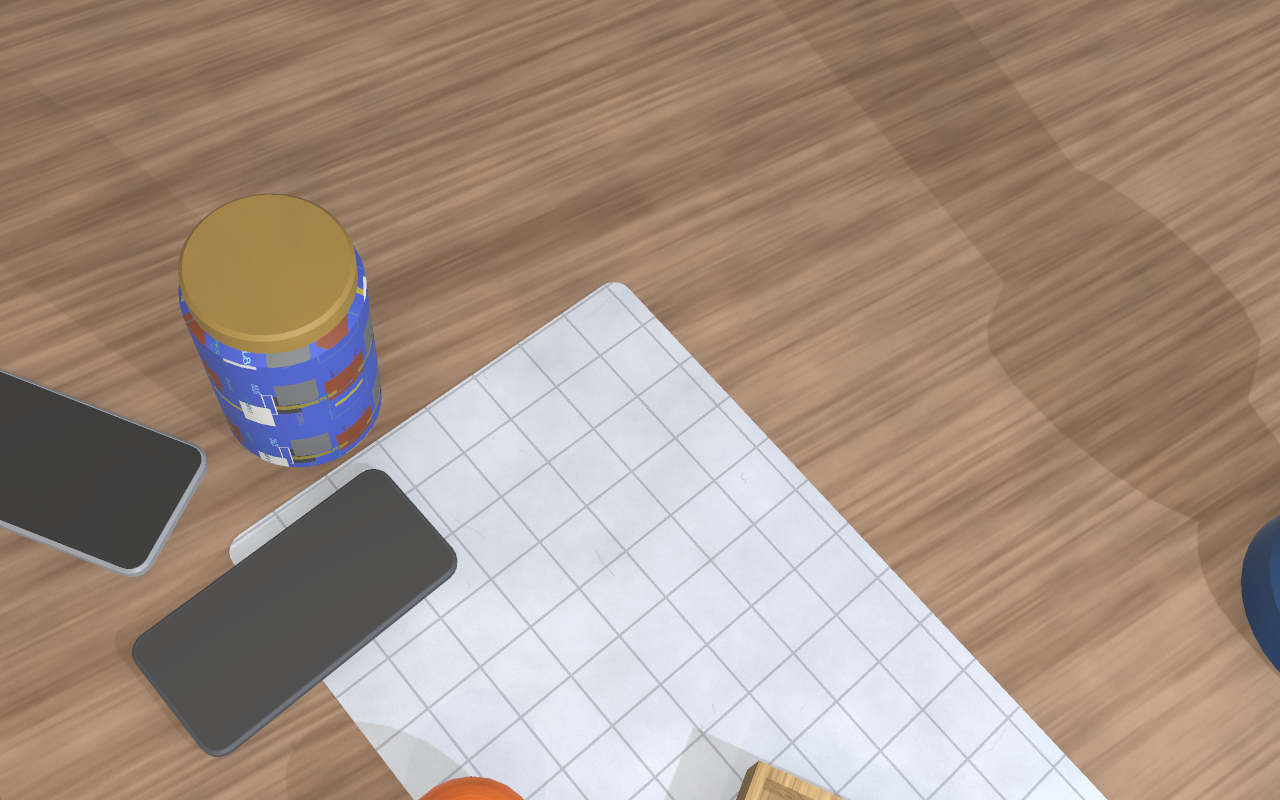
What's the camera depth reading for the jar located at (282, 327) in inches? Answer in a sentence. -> Seen from the camera, the jar located at (282, 327) lies at a depth of 20.5 in.
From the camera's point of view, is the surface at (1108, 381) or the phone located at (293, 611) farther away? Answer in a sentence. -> Comparing how far the phone located at (293, 611) and the surface at (1108, 381) are from the camera, the farther is the surface at (1108, 381).
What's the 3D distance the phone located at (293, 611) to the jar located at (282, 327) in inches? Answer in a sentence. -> Taking depth into account, the phone located at (293, 611) and the jar located at (282, 327) are 6.2 in apart.
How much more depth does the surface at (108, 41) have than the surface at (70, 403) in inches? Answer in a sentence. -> Along the optical axis, the surface at (108, 41) lies beyond the surface at (70, 403) by 4.2 in.
